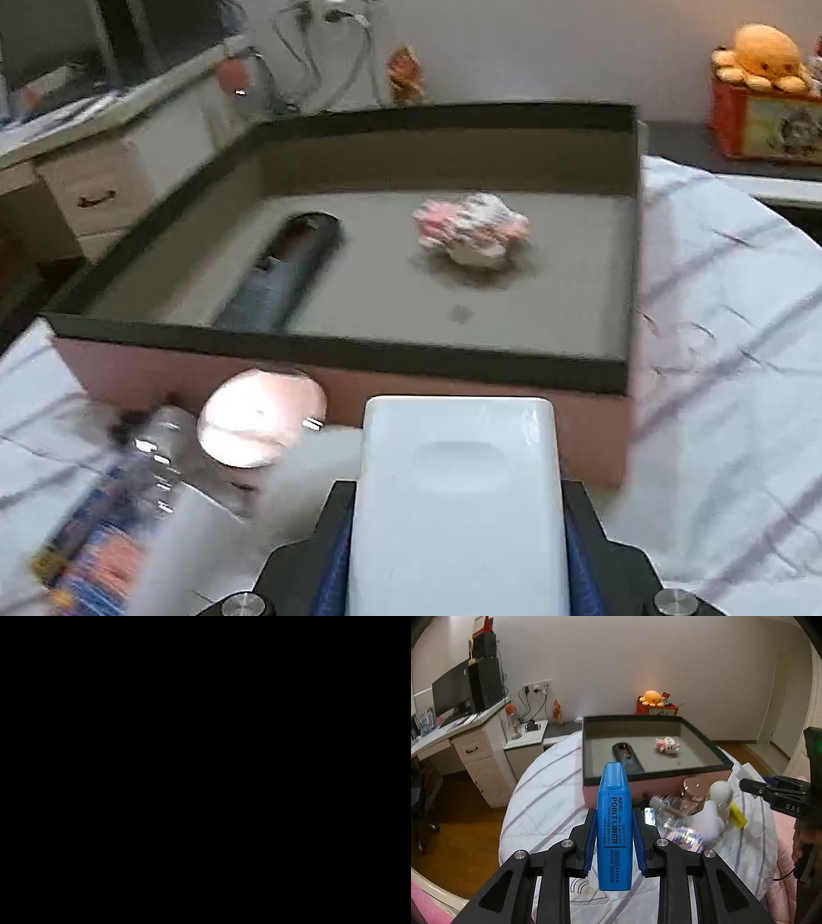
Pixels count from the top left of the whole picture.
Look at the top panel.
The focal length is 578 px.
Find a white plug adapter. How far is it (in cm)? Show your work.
Location: (461, 529)
Opposite edges: (353, 526), (565, 526)
Size in pixels = 565 - 353 = 212 px
Real size ~ 3.8 cm
Depth = focal length * real size / size in pixels = 578 * 3.8 / 212 = 10.4 cm
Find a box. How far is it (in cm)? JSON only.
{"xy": [586, 239], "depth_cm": 30.8}
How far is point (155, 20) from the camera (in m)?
0.948
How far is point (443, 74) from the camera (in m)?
1.245
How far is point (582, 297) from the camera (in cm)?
27.3
